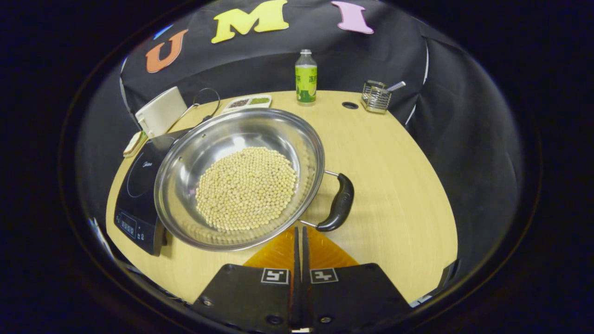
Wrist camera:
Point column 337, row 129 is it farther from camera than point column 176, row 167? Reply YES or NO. YES.
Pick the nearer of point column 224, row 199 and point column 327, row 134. point column 224, row 199
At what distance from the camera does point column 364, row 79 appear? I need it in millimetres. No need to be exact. 552
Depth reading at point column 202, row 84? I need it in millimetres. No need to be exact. 504
